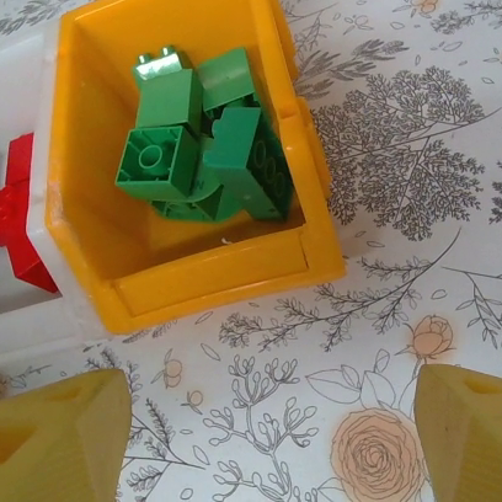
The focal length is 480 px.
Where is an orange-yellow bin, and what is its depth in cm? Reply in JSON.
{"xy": [100, 238], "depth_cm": 23.3}
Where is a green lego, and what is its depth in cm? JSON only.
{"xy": [245, 158], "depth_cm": 21.0}
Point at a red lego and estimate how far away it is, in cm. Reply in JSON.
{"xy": [5, 207], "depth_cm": 30.0}
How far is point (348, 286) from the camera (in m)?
0.239
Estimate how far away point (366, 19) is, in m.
0.310
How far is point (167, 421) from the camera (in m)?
0.238
